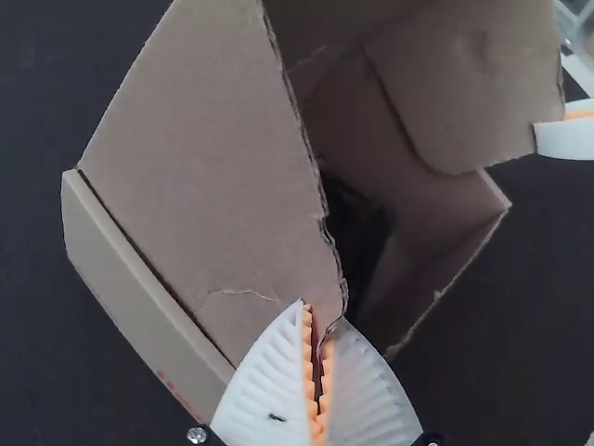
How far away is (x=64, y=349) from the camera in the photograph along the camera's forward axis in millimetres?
222

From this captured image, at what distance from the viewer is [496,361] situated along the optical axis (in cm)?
31.0

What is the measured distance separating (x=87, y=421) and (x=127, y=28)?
301mm

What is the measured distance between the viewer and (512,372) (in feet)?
1.02

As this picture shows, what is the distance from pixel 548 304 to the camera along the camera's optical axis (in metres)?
0.35

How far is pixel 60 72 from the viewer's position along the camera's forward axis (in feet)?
1.02

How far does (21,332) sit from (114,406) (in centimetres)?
6.3

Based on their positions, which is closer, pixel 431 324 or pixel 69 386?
pixel 69 386

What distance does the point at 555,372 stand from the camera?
322 mm

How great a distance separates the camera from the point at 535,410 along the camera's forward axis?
299mm

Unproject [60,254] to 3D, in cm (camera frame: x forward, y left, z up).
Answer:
(24.7, 14.2, -1.2)

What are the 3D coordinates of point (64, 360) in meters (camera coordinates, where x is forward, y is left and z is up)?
(0.219, 0.128, -0.064)

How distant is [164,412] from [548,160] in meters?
0.41

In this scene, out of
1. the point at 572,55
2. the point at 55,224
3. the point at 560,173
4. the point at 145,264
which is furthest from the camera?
the point at 572,55

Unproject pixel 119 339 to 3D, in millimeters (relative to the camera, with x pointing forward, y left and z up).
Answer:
(237, 102, -54)

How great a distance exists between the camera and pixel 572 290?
1.221 ft

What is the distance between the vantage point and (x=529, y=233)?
1.273ft

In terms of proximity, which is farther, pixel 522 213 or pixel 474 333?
pixel 522 213

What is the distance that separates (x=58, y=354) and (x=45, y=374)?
0.046 ft

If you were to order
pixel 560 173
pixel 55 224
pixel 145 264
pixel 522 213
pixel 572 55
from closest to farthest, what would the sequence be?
pixel 145 264 → pixel 55 224 → pixel 522 213 → pixel 560 173 → pixel 572 55

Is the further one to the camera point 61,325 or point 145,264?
point 61,325

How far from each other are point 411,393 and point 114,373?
164mm

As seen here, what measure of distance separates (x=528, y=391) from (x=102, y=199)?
0.28 meters
